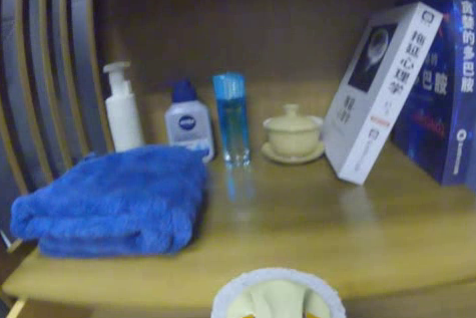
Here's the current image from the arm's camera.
From the image, the width of the lidded cream cup is estimated at seven centimetres.
Taking depth into account, the blue bottle at (230,105) and the small white bottle at (188,119) are seven centimetres apart.
Of the countertop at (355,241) and the white pump bottle at (122,109), nearest the camera position is the countertop.
In terms of distance to the camera, between the folded blue towel and the blue bottle at (230,105) the larger belongs to the blue bottle.
